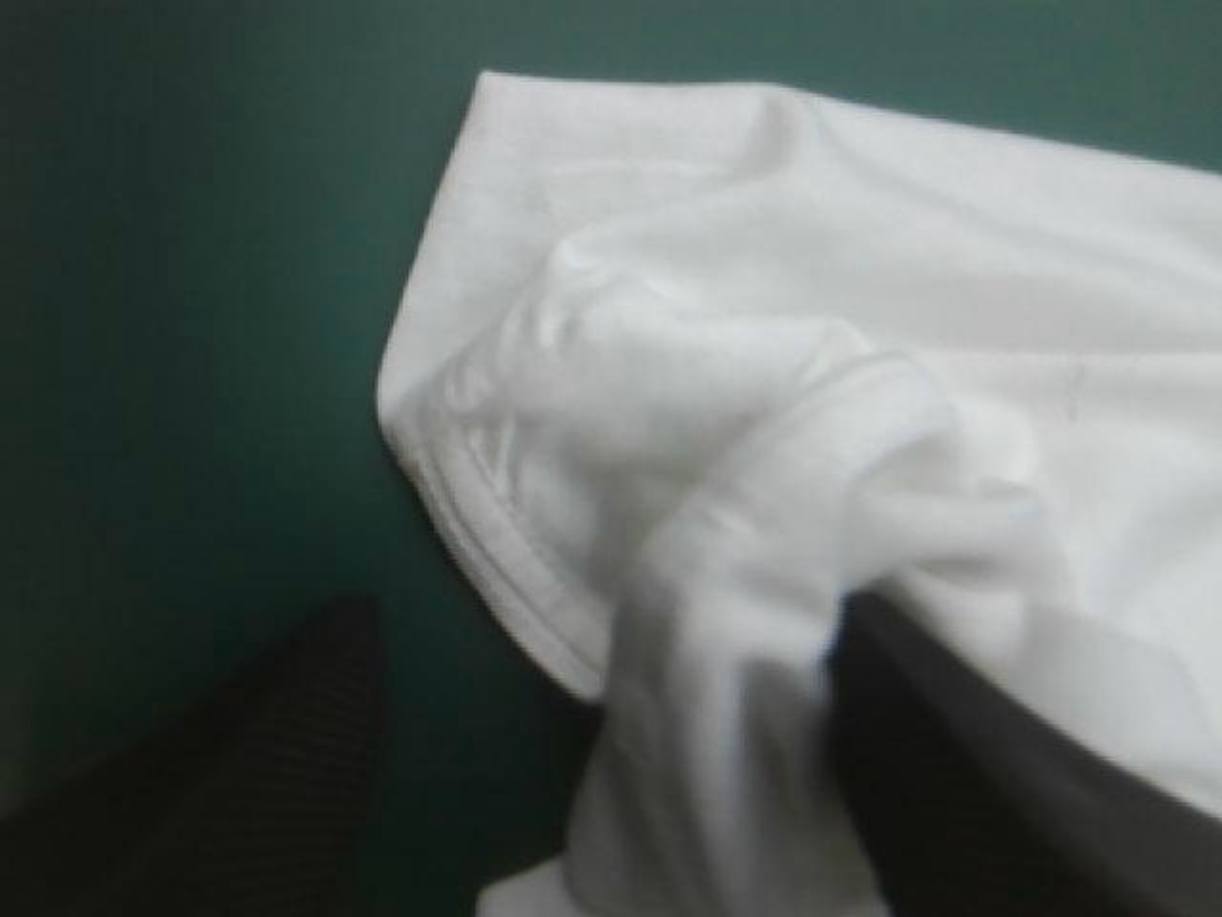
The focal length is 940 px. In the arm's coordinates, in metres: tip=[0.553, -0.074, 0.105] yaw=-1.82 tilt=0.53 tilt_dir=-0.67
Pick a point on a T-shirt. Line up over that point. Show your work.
T-shirt: pixel (764, 342)
Going straight down, the gripper lands at: (608, 655)
Offset right in the picture: about 0.022 m
Offset up in the picture: about 0.041 m
Picture right, in the arm's axes = (cos(yaw), sin(yaw)) = (cos(-1.82), sin(-1.82)) = (-0.247, -0.969)
Picture up, in the arm's axes = (-sin(yaw), cos(yaw)) = (0.969, -0.247)
Move = offset right * picture right + offset up * picture up = 0.022 * (-0.247, -0.969) + 0.041 * (0.969, -0.247) = (0.034, -0.031) m
New position = tip + move = (0.553, -0.074) + (0.034, -0.031) = (0.587, -0.105) m
Length of the move = sqrt(0.034^2 + (-0.031)^2) = 0.046 m
Lined up already (within 0.02 m)? 0.046 >= 0.02, so no
